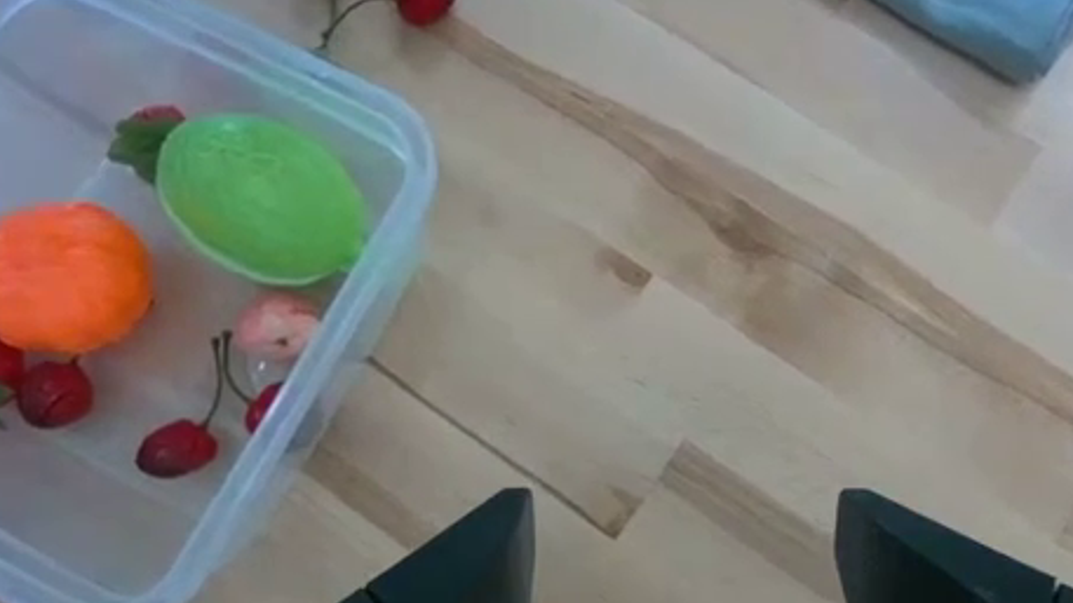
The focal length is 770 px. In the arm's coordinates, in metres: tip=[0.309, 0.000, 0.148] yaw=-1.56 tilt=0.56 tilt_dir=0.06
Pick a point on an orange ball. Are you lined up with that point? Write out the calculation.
Orange ball: at (57, 278)
Going straight down, the gripper lands at: (678, 535)
Offset right in the picture ≈ -0.196 m
Offset up in the picture ≈ 0.078 m
Picture right, in the arm's axes = (cos(yaw), sin(yaw)) = (cos(-1.56), sin(-1.56)) = (0.011, -1.000)
Picture up, in the arm's axes = (-sin(yaw), cos(yaw)) = (1.000, 0.011)
Move = offset right × picture right + offset up × picture up = -0.196 × (0.011, -1.000) + 0.078 × (1.000, 0.011) = (0.076, 0.197) m
New position = tip + move = (0.309, 0.000) + (0.076, 0.197) = (0.385, 0.197) m
Length of the move = √(0.076² + 0.197²) = 0.211 m
Lined up (within 0.02 m)? 0.211 ≥ 0.02, so no
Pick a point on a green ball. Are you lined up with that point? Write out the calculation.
Green ball: at (261, 195)
Going straight down, the gripper lands at: (678, 535)
Offset right in the picture ≈ -0.129 m
Offset up in the picture ≈ 0.101 m
Picture right, in the arm's axes = (cos(yaw), sin(yaw)) = (cos(-1.56), sin(-1.56)) = (0.011, -1.000)
Picture up, in the arm's axes = (-sin(yaw), cos(yaw)) = (1.000, 0.011)
Move = offset right × picture right + offset up × picture up = -0.129 × (0.011, -1.000) + 0.101 × (1.000, 0.011) = (0.100, 0.130) m
New position = tip + move = (0.309, 0.000) + (0.100, 0.130) = (0.409, 0.130) m
Length of the move = √(0.100² + 0.130²) = 0.164 m
Lined up (within 0.02 m)? 0.164 ≥ 0.02, so no
